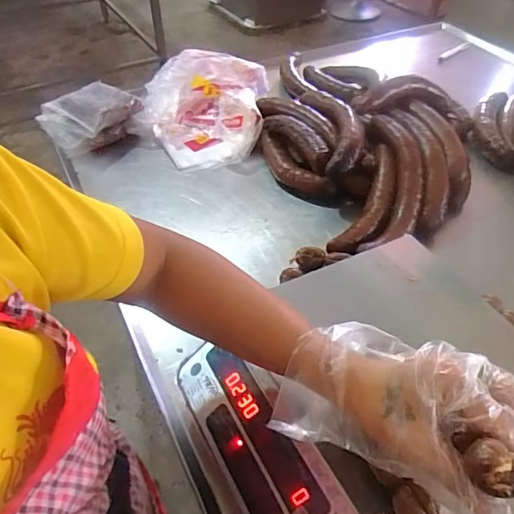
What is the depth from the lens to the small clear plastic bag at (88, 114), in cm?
90.3
